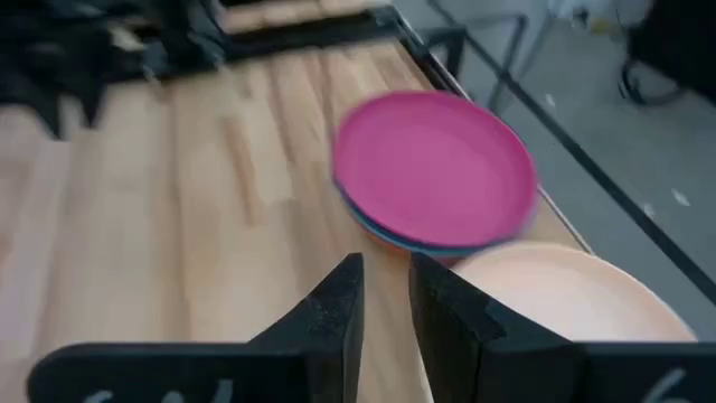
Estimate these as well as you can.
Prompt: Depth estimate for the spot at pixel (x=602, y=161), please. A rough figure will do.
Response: About 1.50 m

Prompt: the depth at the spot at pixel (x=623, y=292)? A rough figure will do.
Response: About 0.30 m

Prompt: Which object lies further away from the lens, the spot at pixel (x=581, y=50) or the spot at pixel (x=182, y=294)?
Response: The spot at pixel (x=581, y=50)

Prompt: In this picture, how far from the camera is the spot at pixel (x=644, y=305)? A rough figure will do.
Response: About 0.29 m

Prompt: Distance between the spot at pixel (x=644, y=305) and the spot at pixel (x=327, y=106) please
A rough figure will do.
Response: About 0.43 m

